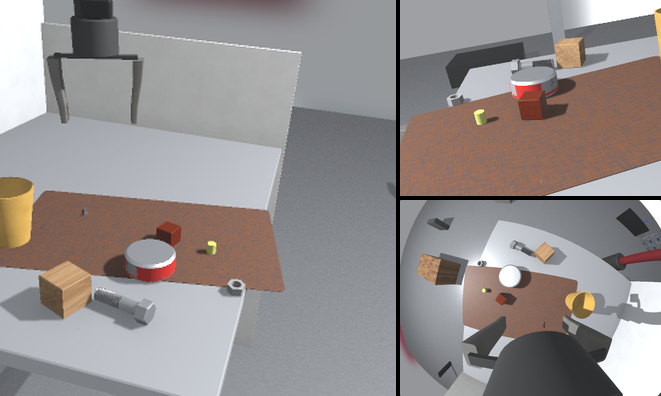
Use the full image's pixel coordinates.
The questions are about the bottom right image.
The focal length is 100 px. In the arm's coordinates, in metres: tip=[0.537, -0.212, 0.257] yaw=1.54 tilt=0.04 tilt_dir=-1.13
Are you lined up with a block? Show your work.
Block: pixel (501, 299)
Going straight down, the gripper lands at: (533, 301)
Error right in the image ≈ -0.118 m
Error up in the image ≈ 0.015 m
Image right, in the arm's axes = (cos(yaw), sin(yaw)) = (cos(1.54), sin(1.54)) = (0.031, 1.000)
Image up, in the arm's axes = (-sin(yaw), cos(yaw)) = (-1.000, 0.031)
Move = error right × image right + error up × image up = -0.118 × (0.031, 1.000) + 0.015 × (-1.000, 0.031) = (-0.019, -0.118) m
New position = tip + move = (0.537, -0.212) + (-0.019, -0.118) = (0.518, -0.330) m
Length of the move = √((-0.019)² + (-0.118)²) = 0.120 m
Lined up (within 0.02 m)? 0.120 ≥ 0.02, so no
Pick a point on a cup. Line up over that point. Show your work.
Cup: pixel (580, 304)
Going straight down, the gripper lands at: (533, 301)
Error right in the image ≈ 0.187 m
Error up in the image ≈ -0.007 m
Image right, in the arm's axes = (cos(yaw), sin(yaw)) = (cos(1.54), sin(1.54)) = (0.031, 1.000)
Image up, in the arm's axes = (-sin(yaw), cos(yaw)) = (-1.000, 0.031)
Move = error right × image right + error up × image up = 0.187 × (0.031, 1.000) + (-0.007) × (-1.000, 0.031) = (0.013, 0.187) m
New position = tip + move = (0.537, -0.212) + (0.013, 0.187) = (0.550, -0.025) m
Length of the move = √(0.013² + 0.187²) = 0.187 m
Already lined up (within 0.02 m)? 0.187 ≥ 0.02, so no
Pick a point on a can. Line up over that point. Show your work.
Can: pixel (510, 276)
Going straight down, the gripper lands at: (533, 301)
Error right in the image ≈ -0.083 m
Error up in the image ≈ 0.095 m
Image right, in the arm's axes = (cos(yaw), sin(yaw)) = (cos(1.54), sin(1.54)) = (0.031, 1.000)
Image up, in the arm's axes = (-sin(yaw), cos(yaw)) = (-1.000, 0.031)
Move = error right × image right + error up × image up = -0.083 × (0.031, 1.000) + 0.095 × (-1.000, 0.031) = (-0.098, -0.080) m
New position = tip + move = (0.537, -0.212) + (-0.098, -0.080) = (0.439, -0.292) m
Length of the move = √((-0.098)² + (-0.080)²) = 0.127 m
Already lined up (within 0.02 m)? 0.127 ≥ 0.02, so no
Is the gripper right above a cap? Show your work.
Cap: pixel (484, 290)
Going straight down, the gripper lands at: (533, 301)
Error right in the image ≈ -0.195 m
Error up in the image ≈ 0.047 m
Image right, in the arm's axes = (cos(yaw), sin(yaw)) = (cos(1.54), sin(1.54)) = (0.031, 1.000)
Image up, in the arm's axes = (-sin(yaw), cos(yaw)) = (-1.000, 0.031)
Move = error right × image right + error up × image up = -0.195 × (0.031, 1.000) + 0.047 × (-1.000, 0.031) = (-0.053, -0.194) m
New position = tip + move = (0.537, -0.212) + (-0.053, -0.194) = (0.484, -0.406) m
Length of the move = √((-0.053)² + (-0.194)²) = 0.201 m
Lined up (within 0.02 m)? 0.201 ≥ 0.02, so no
